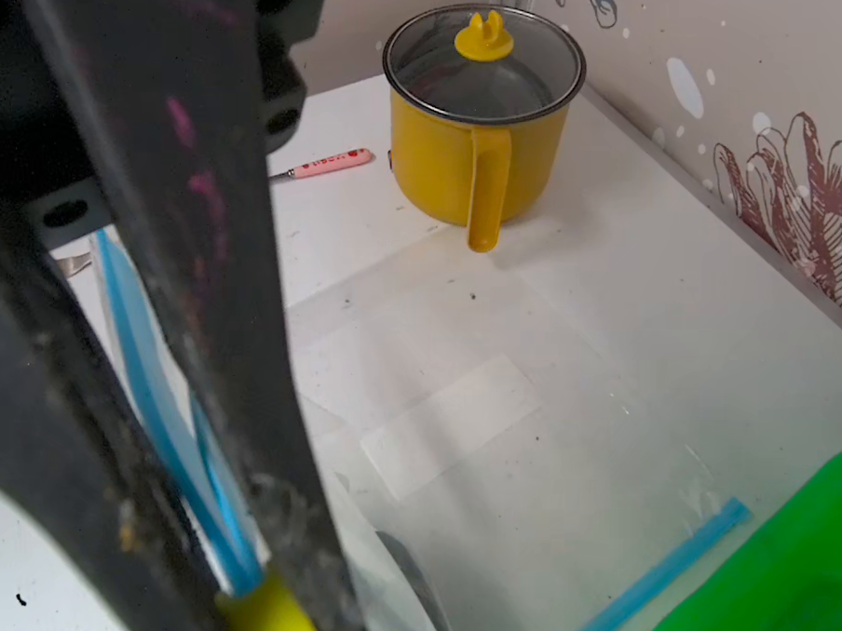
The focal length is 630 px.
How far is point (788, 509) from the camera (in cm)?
34.1
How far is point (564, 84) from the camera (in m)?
0.521
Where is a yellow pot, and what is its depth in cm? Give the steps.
Pixel: (485, 69)
Edges: (392, 92), (556, 151)
Apparent size = √((556 − 392)² + (151 − 92)²) = 174 px
True size ≈ 14.7 cm
Distance from the camera = focal length × true size ÷ apparent size = 630 × 14.7 ÷ 174 = 53.2 cm
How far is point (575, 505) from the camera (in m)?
0.439
